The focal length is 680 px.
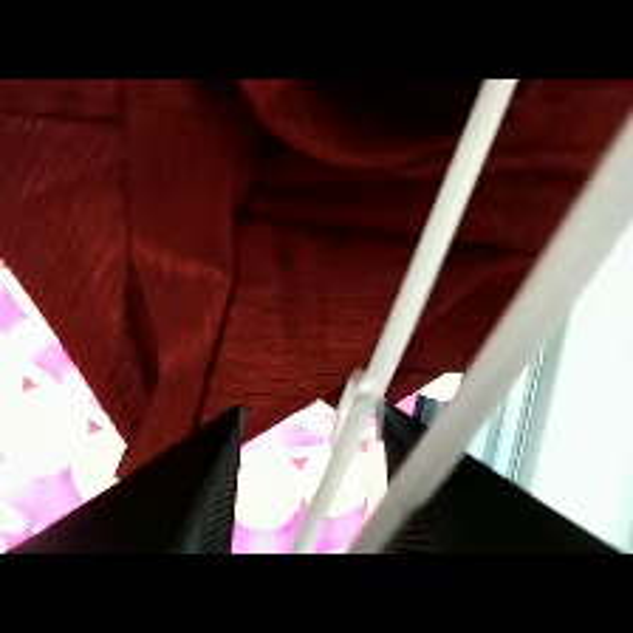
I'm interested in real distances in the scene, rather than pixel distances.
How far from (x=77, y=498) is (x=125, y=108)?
16.7cm

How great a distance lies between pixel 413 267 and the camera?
308mm

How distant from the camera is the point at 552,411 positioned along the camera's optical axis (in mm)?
367

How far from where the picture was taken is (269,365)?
0.301m

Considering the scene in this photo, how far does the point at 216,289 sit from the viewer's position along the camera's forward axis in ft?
0.986

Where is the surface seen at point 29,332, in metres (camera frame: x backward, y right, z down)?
(-0.284, -0.111, 0.002)

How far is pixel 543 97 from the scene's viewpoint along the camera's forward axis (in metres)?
0.323

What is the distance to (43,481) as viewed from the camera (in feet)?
0.946

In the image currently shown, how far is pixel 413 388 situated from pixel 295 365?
6.7 cm

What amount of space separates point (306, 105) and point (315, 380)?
11.6 centimetres

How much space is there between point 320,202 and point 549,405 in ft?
0.564

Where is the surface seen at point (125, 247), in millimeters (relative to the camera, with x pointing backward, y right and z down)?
(-288, -72, -34)

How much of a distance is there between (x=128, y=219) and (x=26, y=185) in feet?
0.137

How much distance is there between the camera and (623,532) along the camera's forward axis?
0.384 m

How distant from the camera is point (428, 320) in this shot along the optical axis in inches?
12.39

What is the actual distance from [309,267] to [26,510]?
16.1cm

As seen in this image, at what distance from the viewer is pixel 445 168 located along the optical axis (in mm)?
301

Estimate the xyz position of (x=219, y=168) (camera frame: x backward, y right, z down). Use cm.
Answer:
(-28.9, -3.2, -6.8)
